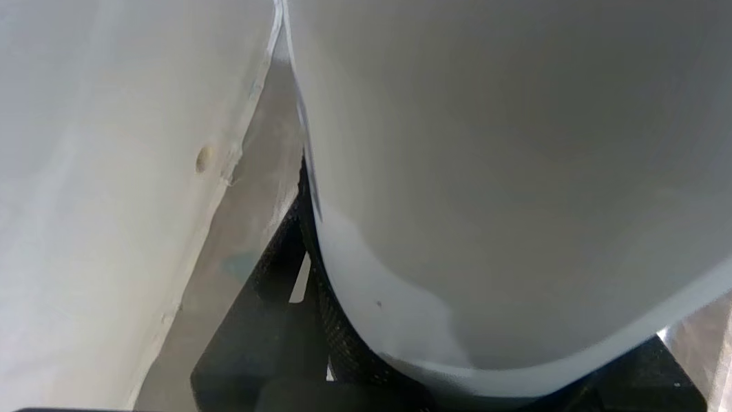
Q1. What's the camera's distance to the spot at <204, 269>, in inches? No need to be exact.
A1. about 12 in

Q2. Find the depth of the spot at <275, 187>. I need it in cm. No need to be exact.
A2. about 32 cm

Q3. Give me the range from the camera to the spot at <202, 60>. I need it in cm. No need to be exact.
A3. about 25 cm

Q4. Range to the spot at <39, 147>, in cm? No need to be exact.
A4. about 18 cm

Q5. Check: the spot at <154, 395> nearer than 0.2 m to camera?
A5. no

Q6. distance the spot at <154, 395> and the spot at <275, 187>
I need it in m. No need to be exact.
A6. about 0.16 m

